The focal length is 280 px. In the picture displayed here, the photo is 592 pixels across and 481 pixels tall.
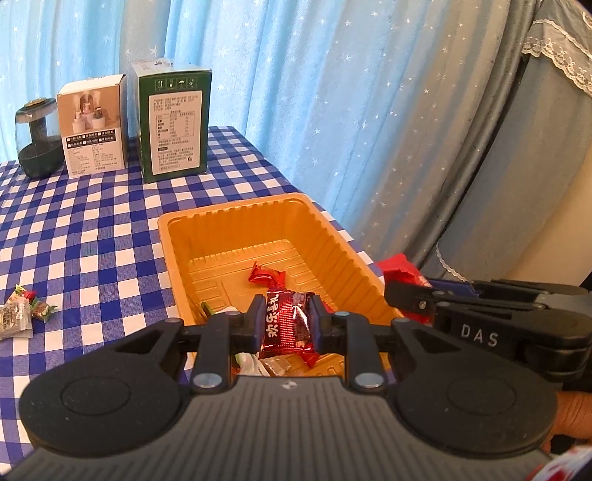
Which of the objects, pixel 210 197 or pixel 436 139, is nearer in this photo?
pixel 210 197

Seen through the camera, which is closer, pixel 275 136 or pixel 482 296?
pixel 482 296

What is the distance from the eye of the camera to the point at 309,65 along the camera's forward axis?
0.711 m

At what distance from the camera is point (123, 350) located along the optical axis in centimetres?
7.1

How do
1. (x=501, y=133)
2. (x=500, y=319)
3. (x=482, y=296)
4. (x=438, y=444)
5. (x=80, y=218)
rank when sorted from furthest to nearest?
(x=501, y=133)
(x=80, y=218)
(x=482, y=296)
(x=500, y=319)
(x=438, y=444)

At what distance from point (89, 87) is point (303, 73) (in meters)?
0.590

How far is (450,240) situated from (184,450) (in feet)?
4.338

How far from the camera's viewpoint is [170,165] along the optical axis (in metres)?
0.474

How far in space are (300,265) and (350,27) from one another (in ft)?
2.339

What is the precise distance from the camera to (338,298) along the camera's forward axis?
0.348 m

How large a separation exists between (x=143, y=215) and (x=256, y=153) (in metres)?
0.312

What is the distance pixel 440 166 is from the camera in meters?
1.004

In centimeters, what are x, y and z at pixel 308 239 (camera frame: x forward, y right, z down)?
(39.4, 2.9, 0.7)

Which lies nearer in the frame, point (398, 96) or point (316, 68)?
point (316, 68)

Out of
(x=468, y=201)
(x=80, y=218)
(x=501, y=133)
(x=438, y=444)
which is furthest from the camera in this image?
(x=468, y=201)

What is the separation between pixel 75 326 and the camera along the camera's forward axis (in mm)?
244

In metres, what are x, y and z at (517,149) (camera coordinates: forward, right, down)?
(0.716, 0.839, -0.309)

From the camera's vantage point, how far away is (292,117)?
824mm

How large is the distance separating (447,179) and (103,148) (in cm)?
123.7

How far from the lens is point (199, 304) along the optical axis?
0.304 metres

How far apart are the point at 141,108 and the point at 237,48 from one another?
38.6 centimetres

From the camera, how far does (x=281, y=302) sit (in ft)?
0.485

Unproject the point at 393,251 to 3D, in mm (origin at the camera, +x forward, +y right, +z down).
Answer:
(1315, 524, 84)
